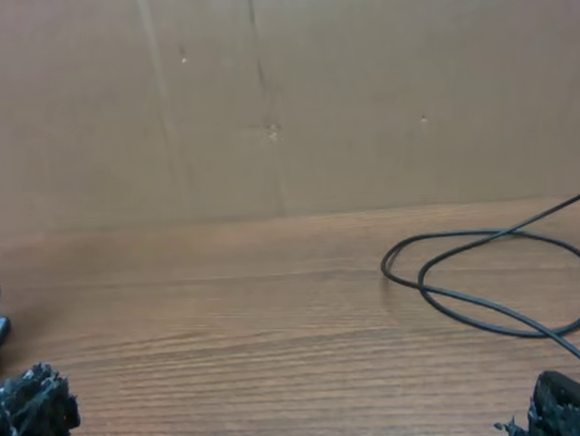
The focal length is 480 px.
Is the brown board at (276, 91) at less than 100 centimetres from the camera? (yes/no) yes
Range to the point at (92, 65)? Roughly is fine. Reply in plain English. The point at (92, 65) has a depth from the camera of 62 centimetres.
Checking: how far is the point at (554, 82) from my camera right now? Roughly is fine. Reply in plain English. The point at (554, 82) has a depth from the camera of 53 centimetres.
